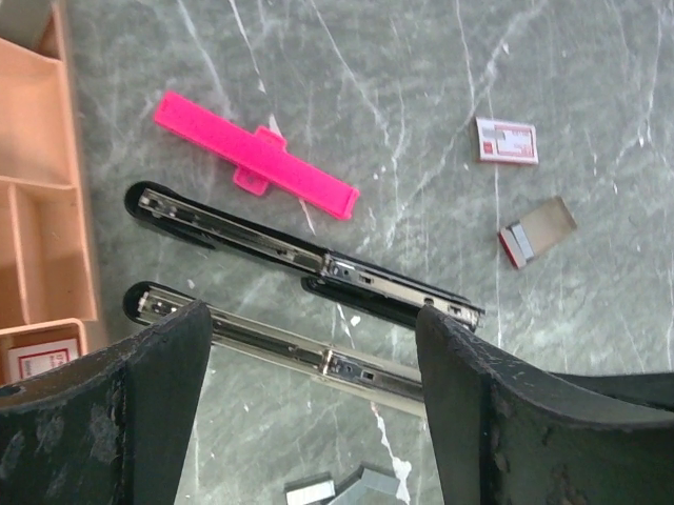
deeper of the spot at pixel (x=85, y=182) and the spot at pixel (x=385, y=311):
the spot at pixel (x=385, y=311)
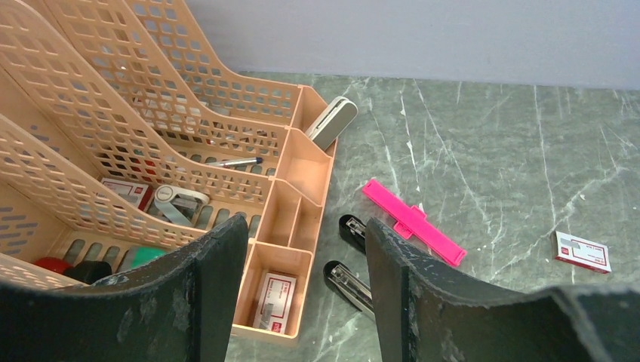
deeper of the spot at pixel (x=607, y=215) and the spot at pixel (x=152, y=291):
the spot at pixel (x=607, y=215)
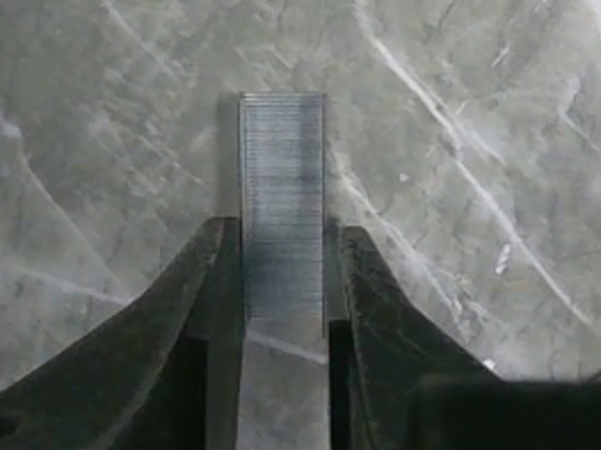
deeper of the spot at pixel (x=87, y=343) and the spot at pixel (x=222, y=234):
the spot at pixel (x=222, y=234)
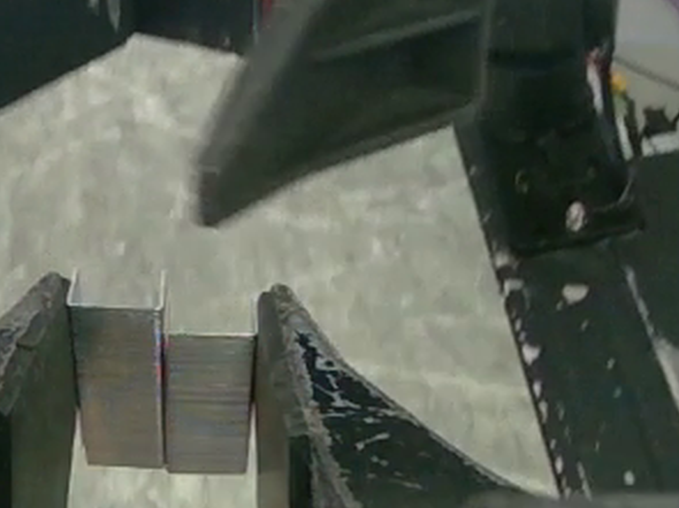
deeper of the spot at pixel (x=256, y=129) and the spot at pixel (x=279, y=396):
the spot at pixel (x=256, y=129)
